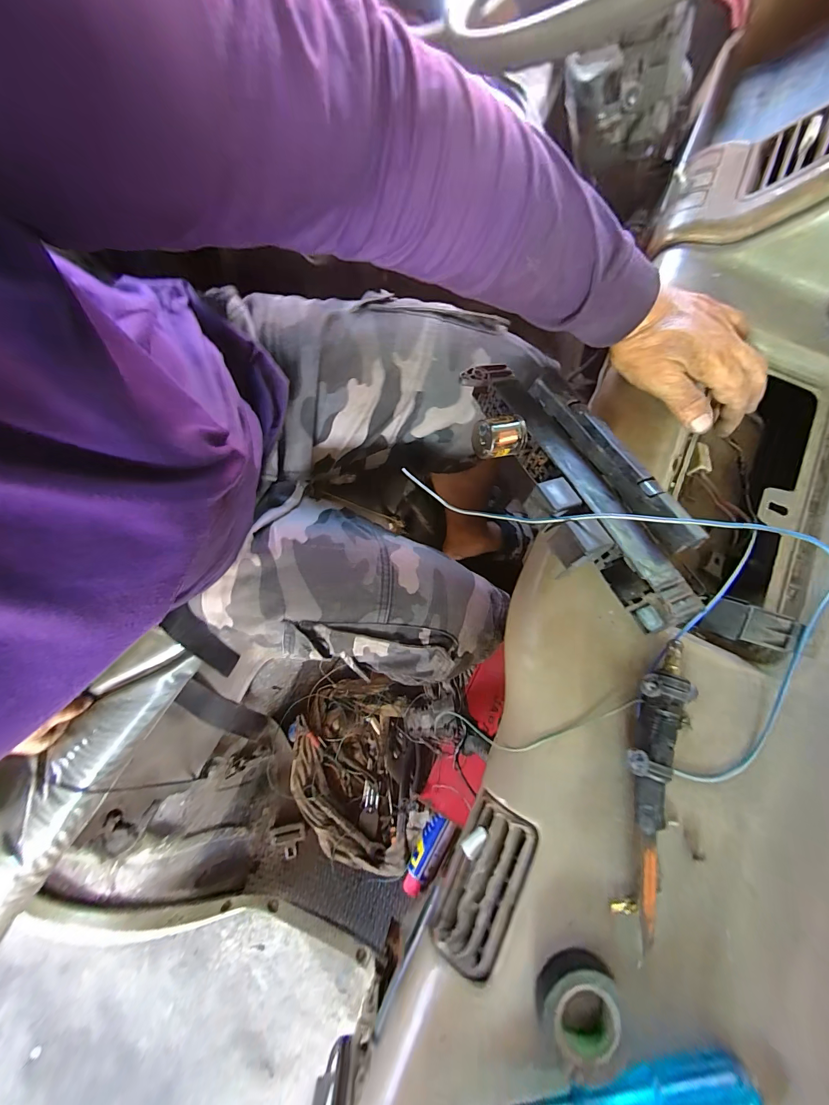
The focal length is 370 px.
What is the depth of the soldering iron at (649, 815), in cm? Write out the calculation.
Opposite edges: (676, 640), (643, 950)
Physical size across the view ≈ 21.3 cm
Size in the image = √((676 - 643)² + (950 - 640)²) = 312 px
Distance = focal length · physical size / size in the image = 370 · 21.3 / 312 = 25.3 cm
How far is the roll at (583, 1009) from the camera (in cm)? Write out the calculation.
Opposite edges: (578, 948), (578, 1069)
Physical size across the view ≈ 7.5 cm
Size in the image = 1069 - 948 = 121 px
Distance = focal length · physical size / size in the image = 370 · 7.5 / 121 = 22.9 cm
